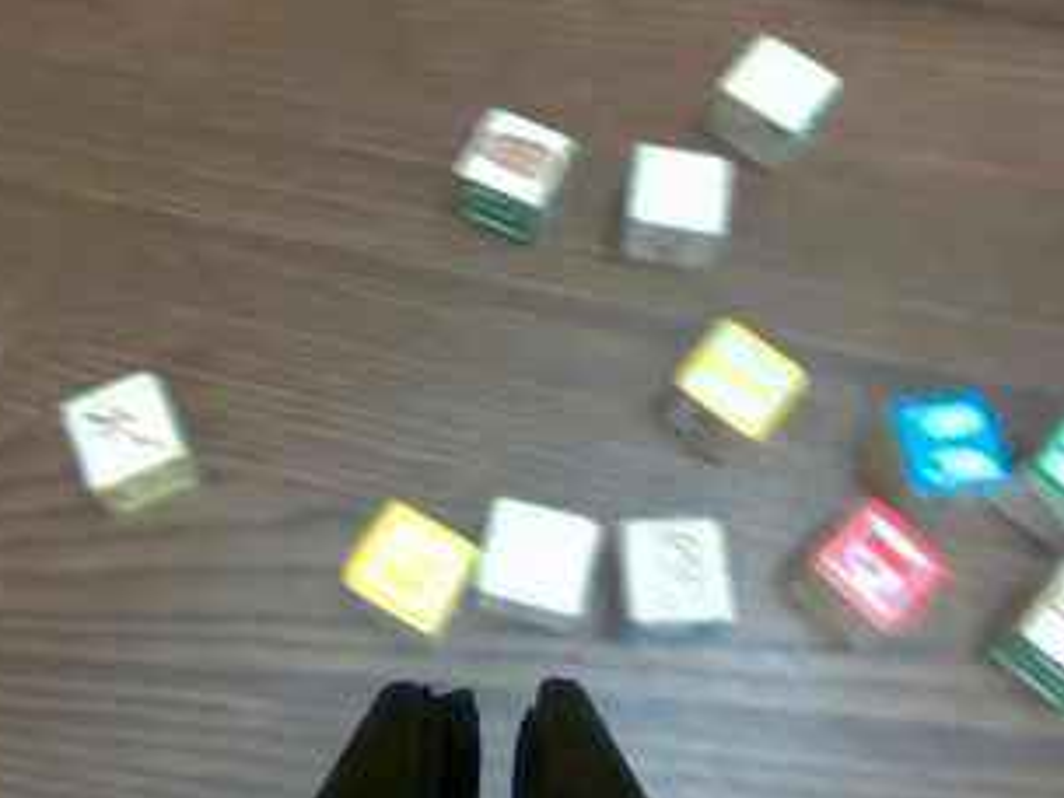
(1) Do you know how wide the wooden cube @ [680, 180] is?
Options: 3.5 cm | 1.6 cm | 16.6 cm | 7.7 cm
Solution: 3.5 cm
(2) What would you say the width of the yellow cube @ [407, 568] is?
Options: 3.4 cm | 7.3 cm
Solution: 3.4 cm
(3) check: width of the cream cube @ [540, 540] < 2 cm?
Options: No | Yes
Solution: No
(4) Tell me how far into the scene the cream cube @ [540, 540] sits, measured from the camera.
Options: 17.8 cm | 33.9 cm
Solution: 33.9 cm
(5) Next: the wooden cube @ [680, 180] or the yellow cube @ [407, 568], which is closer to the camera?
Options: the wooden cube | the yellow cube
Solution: the yellow cube
